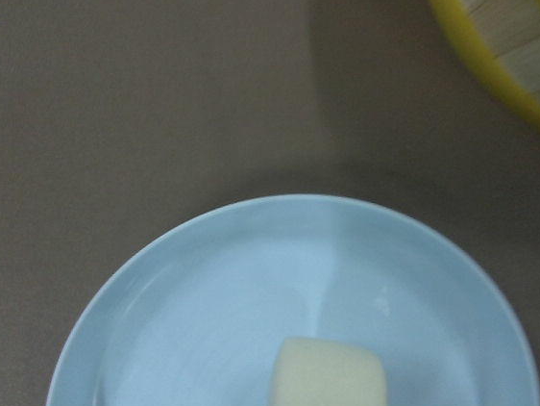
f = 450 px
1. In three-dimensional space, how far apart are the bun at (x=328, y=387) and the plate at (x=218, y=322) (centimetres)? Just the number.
8.7
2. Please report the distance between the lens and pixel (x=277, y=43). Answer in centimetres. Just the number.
18.6
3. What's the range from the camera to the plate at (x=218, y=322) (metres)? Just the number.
0.192
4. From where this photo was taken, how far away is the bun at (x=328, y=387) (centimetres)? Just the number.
11.3
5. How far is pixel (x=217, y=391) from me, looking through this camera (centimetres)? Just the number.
19.4
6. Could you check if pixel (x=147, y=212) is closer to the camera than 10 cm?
Nope
